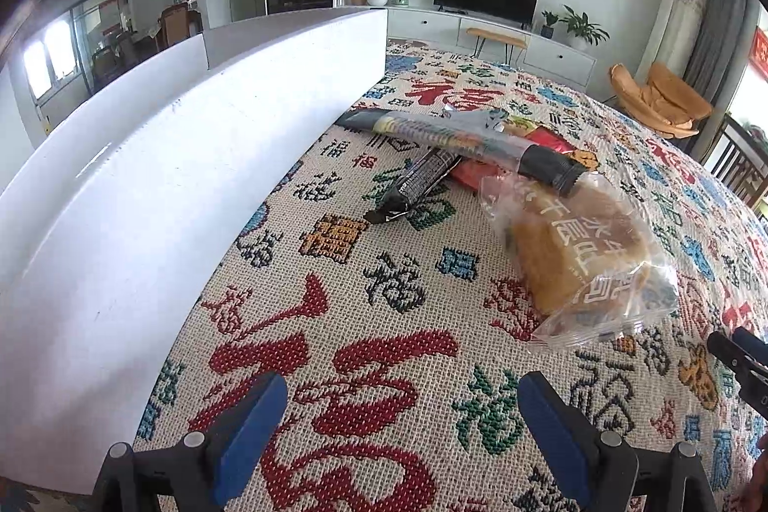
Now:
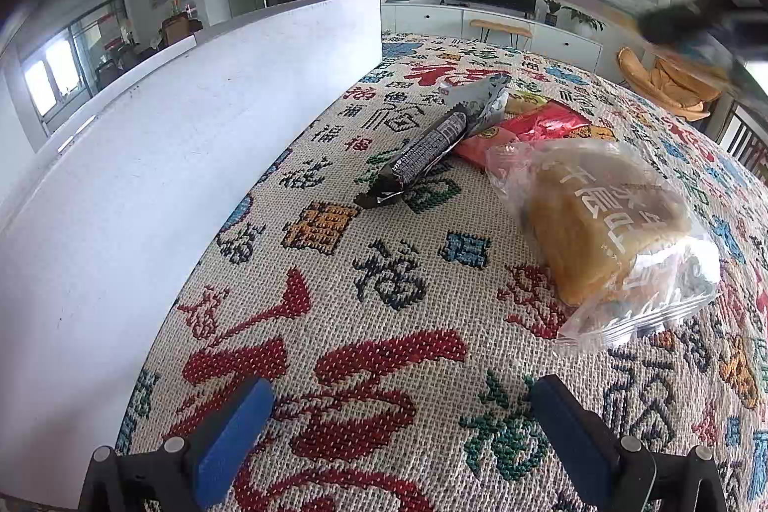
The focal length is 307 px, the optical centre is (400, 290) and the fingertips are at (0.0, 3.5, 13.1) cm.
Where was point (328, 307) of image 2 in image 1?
[344, 308]
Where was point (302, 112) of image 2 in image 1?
[313, 127]
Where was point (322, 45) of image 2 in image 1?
[333, 63]
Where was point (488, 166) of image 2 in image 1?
[480, 191]
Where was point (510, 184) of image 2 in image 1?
[498, 210]
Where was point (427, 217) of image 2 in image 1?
[426, 234]
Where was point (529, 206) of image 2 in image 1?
[513, 230]
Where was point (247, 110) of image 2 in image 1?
[264, 124]
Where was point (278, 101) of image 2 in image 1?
[293, 116]
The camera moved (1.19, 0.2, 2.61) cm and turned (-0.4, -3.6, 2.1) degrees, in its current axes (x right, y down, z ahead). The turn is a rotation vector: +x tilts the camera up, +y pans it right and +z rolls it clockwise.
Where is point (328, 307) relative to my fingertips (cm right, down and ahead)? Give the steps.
In image 1: (344, 308)
Lens distortion: small
Corrected for the turn = (344, 308) rotated by (0.4, 3.6, -2.1) degrees = (364, 307)
Parallax in x = 364 − 328 = 36 px
Pixels from centre = 364 − 400 = -36 px
Depth = (focal length × move right − pixels from centre × move ahead) / parallax = (307 × 1.19 − (-36) × 2.61) / 36 = (365.33 − (-93.96)) / 36 = 459.29 / 36 = 12.8 cm
Right of the camera = (x − centre x) × depth / focal length = (328 − 400) × 12.8 / 307 = -3.0 cm
Down from the camera = (y − centre y) × depth / focal length = (307 − 290) × 12.8 / 307 = 0.7 cm
Offset = (right, down, depth) − fingertips = (-3.0, 0.7, 12.8) − (0.0, 3.5, 13.1) = (-3.0, -2.8, -0.3) cm
Between the fingers? no
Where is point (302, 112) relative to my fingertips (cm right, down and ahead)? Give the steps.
In image 1: (313, 127)
Lens distortion: too large to triangulate
Estimated depth ≈ 19.6 cm
Right of the camera ≈ -7.4 cm
Down from the camera ≈ -13.5 cm
Offset = (right, down, depth) − fingertips = (-7.4, -13.5, 19.6) − (0.0, 3.5, 13.1) = (-7.4, -17.0, 6.5) cm
Between the fingers? no
